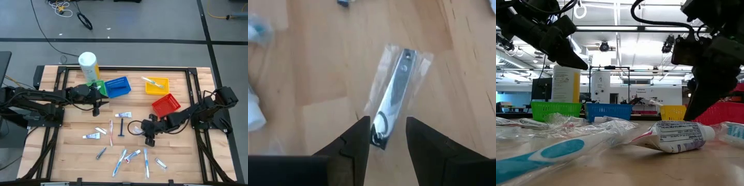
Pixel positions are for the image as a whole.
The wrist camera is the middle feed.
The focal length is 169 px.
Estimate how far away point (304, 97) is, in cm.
14.1
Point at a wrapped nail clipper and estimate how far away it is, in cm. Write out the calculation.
Pixel: (393, 91)
Edges: (372, 84), (411, 103)
Size in pixels = sqrt((411 - 372)^2 + (103 - 84)^2) = 43 px
Actual size: about 3.3 cm
Distance from the camera = focal length * actual size / size in pixels = 169 * 3.3 / 43 = 13.0 cm
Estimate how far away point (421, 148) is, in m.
0.079
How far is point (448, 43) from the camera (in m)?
0.133
